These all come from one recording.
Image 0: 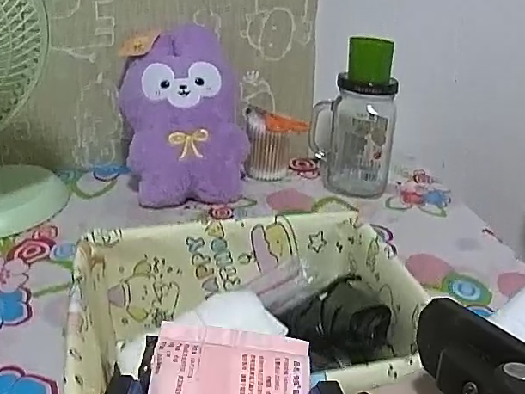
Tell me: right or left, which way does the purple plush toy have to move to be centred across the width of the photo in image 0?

right

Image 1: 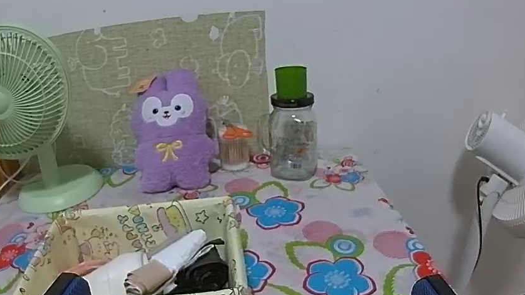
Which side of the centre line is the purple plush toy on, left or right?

left

